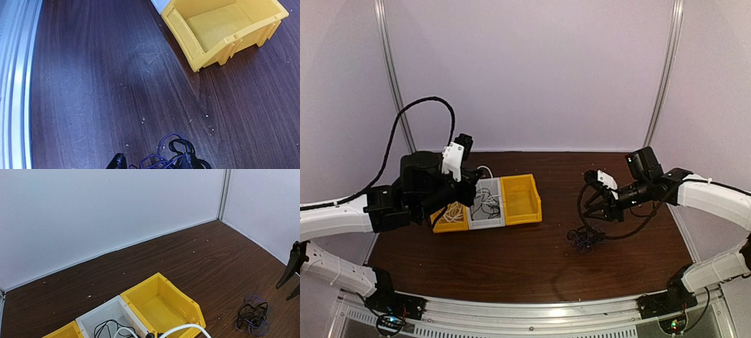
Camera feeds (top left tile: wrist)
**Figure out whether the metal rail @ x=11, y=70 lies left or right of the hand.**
Looks like left.

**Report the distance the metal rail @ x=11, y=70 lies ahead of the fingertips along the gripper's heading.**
Approximately 21.3 centimetres.

